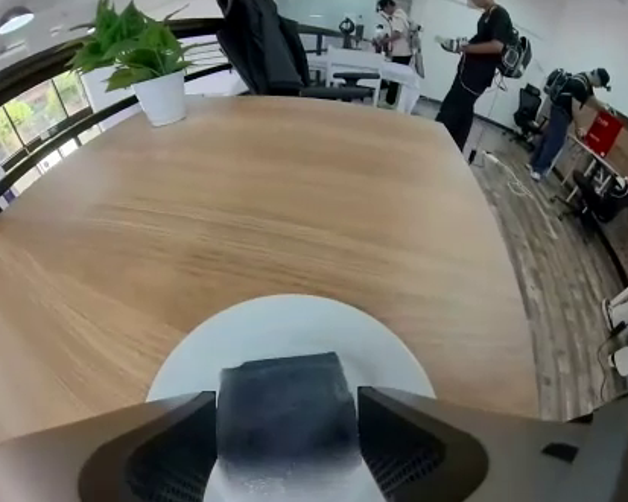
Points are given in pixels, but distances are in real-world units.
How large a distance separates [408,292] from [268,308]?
4.18 inches

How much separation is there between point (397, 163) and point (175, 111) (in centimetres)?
42.9

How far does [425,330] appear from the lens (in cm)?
15.1

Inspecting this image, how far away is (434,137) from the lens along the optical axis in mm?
409

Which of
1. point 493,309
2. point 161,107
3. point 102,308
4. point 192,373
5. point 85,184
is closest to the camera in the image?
point 192,373

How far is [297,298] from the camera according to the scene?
0.15 meters

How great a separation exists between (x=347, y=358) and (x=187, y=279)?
0.430ft

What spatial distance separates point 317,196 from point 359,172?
7.9 cm

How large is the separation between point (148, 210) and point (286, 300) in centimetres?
19.1

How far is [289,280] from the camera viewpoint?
17.0cm

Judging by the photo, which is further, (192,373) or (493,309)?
(493,309)

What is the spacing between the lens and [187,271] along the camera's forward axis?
0.17 metres

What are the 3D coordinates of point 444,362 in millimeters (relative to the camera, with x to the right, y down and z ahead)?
(91, 73, 136)

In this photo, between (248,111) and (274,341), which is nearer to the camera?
(274,341)

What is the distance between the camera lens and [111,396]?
96 mm

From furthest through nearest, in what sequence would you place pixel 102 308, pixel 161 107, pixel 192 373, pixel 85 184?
pixel 161 107 → pixel 85 184 → pixel 102 308 → pixel 192 373

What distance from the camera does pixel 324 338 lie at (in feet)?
0.45

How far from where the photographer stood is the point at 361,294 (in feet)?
0.55

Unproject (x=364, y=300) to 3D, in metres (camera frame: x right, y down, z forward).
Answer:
(0.037, 0.035, 0.164)

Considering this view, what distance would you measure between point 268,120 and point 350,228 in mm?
305

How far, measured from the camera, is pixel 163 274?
0.16m

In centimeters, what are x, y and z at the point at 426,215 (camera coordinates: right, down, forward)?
(12.0, -4.0, 23.9)

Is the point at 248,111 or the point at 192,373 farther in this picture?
the point at 248,111
